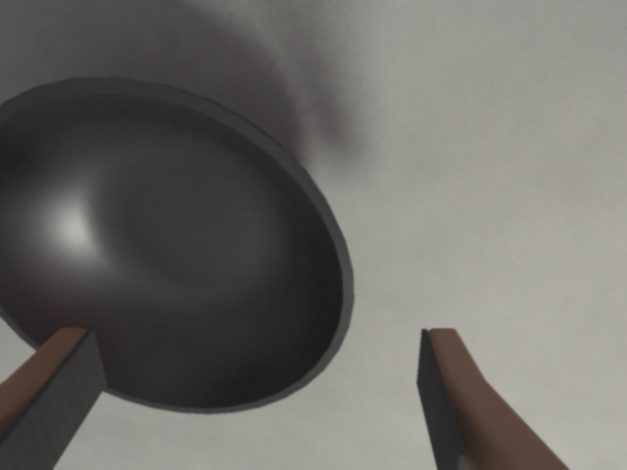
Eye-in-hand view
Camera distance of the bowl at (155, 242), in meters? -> 0.161 meters.
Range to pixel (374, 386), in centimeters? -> 18.9 centimeters.
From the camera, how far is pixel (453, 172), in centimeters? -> 13.8 centimeters.
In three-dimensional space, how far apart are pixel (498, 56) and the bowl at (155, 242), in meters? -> 0.120 meters.
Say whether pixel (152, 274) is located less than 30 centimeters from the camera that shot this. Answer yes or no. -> Yes.
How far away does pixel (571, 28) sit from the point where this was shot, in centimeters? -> 11.4 centimeters.
